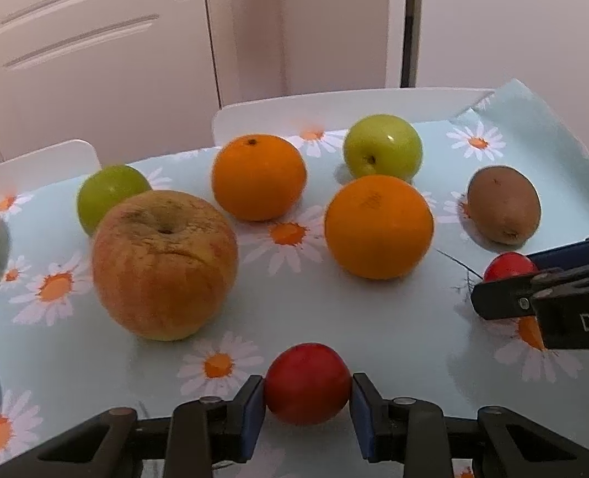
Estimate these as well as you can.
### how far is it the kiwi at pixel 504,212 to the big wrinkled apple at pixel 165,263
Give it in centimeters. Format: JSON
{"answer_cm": 18.7}

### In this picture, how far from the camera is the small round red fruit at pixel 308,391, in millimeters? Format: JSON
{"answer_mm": 133}

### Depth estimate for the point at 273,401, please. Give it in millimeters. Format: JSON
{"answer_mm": 138}

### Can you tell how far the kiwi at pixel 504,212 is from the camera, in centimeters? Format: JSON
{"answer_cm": 22.0}

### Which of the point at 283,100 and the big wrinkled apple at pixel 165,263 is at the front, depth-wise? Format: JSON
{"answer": "big wrinkled apple at pixel 165,263"}

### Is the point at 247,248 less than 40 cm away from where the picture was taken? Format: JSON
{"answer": true}

